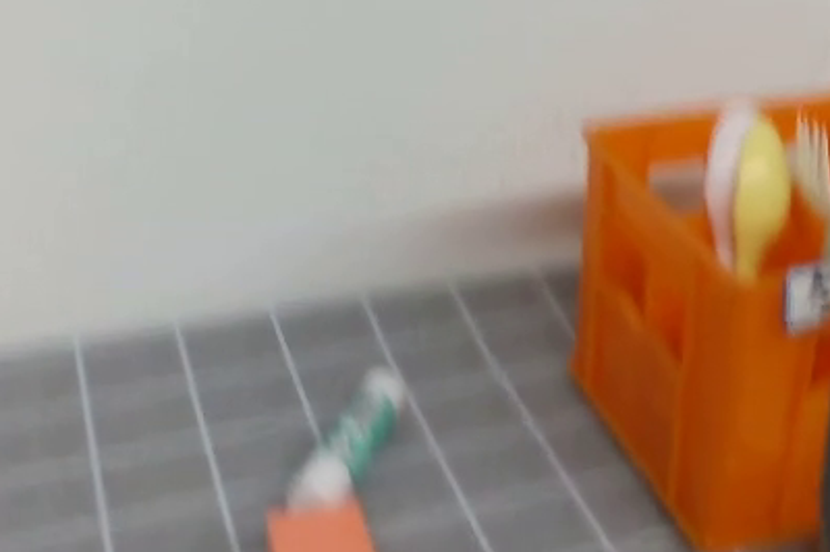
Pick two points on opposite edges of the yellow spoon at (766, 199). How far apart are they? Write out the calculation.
Actual span ≈ 2.3 cm
Opposite edges: (736, 196), (789, 202)
Span in pixels = √((789 − 736)² + (202 − 196)²) = 53 px
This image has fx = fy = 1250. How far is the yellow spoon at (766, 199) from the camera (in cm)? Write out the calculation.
Depth = focal length × actual span ÷ span in pixels = 1250 × 2.3 ÷ 53 = 54.2 cm
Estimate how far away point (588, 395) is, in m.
0.611
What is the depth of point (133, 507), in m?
0.542
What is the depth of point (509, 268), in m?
0.720
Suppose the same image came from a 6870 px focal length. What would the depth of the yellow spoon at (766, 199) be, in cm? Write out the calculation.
Depth = focal length × actual span ÷ span in pixels = 6870 × 2.3 ÷ 53 = 298.1 cm
